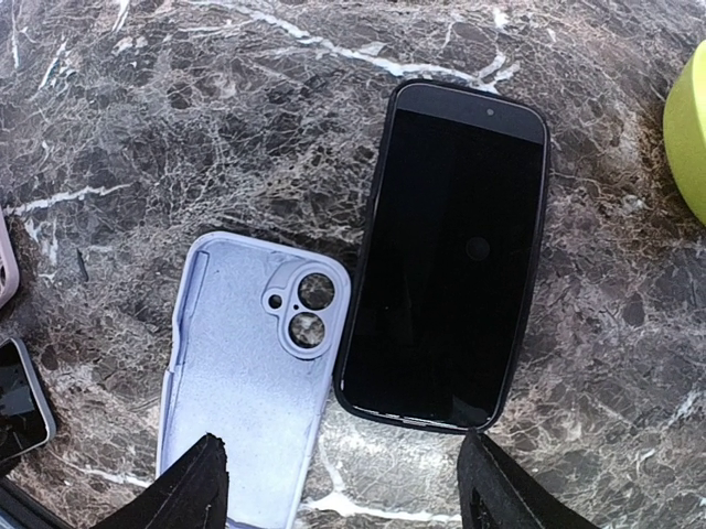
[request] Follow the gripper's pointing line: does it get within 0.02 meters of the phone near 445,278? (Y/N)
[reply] N
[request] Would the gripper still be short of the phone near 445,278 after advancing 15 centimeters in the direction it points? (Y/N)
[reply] N
